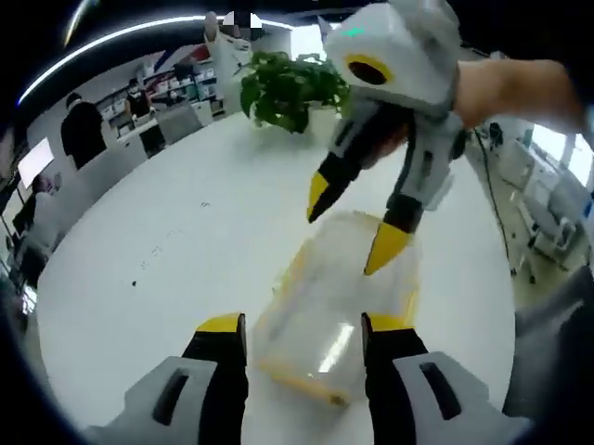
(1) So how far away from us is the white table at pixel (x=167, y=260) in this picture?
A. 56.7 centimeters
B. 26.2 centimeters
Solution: B
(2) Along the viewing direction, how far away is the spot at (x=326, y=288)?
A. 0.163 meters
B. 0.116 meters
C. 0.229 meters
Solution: C
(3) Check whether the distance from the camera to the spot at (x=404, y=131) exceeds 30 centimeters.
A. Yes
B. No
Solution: B
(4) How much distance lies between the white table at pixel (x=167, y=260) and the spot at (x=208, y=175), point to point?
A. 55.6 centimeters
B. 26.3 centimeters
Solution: B
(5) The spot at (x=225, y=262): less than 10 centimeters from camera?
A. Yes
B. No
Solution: B
